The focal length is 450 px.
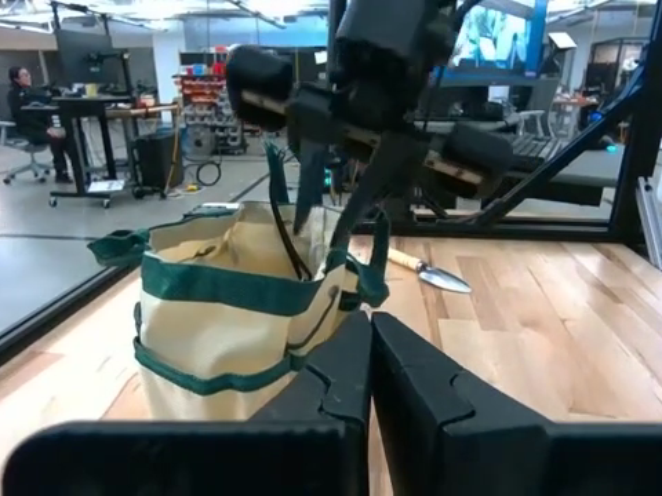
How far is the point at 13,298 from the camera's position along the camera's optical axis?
1.992 metres

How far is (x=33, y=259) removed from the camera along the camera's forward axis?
7.652 ft

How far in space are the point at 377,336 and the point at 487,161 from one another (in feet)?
0.803

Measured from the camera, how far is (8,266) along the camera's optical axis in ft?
7.406

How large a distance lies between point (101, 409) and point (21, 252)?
2578mm

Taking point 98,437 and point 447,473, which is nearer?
point 98,437

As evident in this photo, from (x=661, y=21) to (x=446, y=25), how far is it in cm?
54.2

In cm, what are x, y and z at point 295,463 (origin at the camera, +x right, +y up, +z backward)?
(-0.3, -1.7, -3.6)

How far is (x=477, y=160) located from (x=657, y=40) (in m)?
0.513

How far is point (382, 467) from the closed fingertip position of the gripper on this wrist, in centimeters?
18.0

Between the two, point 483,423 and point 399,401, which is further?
point 399,401

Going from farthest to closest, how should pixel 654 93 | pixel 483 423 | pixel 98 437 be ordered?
pixel 654 93
pixel 483 423
pixel 98 437

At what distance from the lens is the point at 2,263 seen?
2.289m

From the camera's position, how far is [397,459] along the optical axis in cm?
8.0

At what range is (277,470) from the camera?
0.118 ft

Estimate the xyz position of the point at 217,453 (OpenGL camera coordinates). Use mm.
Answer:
(-9, -17, -35)

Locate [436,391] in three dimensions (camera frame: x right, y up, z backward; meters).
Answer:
(0.016, -0.022, -0.067)

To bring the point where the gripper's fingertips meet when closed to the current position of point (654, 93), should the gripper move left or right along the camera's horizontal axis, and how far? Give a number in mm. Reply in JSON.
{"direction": "right", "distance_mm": 451}

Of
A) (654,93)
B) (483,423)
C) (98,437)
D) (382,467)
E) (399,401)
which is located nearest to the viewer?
(98,437)

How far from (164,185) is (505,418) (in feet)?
12.000

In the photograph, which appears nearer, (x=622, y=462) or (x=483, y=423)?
(x=622, y=462)

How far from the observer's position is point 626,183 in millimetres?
677

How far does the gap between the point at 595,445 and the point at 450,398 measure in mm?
30

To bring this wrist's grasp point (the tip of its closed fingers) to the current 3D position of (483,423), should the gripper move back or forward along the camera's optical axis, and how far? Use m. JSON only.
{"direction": "back", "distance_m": 0.053}

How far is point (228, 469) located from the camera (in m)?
0.036

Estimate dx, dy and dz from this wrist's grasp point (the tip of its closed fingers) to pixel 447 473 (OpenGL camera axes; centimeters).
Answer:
(0.5, -0.9, 5.3)

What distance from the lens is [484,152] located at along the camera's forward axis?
0.301 metres
